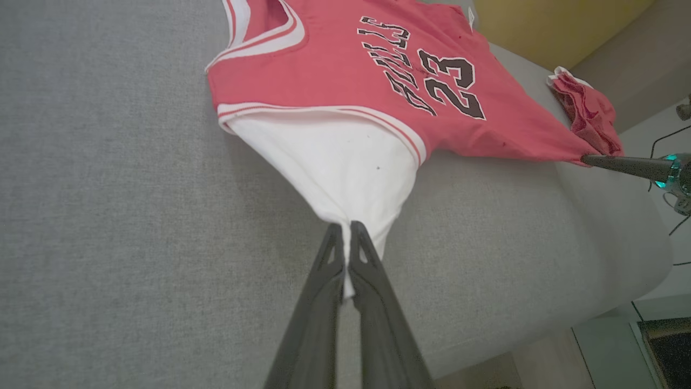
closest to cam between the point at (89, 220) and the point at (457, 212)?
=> The point at (89, 220).
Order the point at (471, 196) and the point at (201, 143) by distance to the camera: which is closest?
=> The point at (201, 143).
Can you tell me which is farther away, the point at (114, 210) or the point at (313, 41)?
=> The point at (313, 41).
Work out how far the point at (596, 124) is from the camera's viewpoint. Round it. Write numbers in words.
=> Forty-two centimetres.
